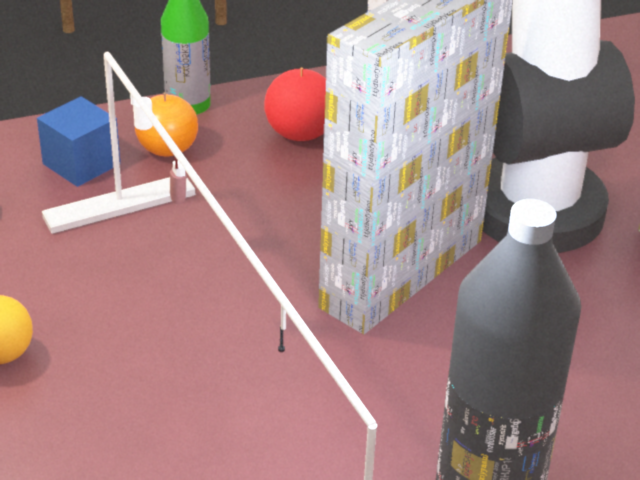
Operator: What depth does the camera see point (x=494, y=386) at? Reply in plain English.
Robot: 94 cm.
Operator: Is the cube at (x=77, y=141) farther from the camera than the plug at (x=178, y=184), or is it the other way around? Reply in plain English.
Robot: Farther: the cube
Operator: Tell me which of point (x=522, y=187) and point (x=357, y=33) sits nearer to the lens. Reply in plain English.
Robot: It's point (x=357, y=33).
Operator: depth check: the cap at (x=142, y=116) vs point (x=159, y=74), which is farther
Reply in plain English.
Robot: Farther: point (x=159, y=74)
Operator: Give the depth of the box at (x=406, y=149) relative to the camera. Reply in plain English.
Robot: It's 116 cm away.
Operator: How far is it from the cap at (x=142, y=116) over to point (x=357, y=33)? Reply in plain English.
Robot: Roughly 26 cm in a straight line.
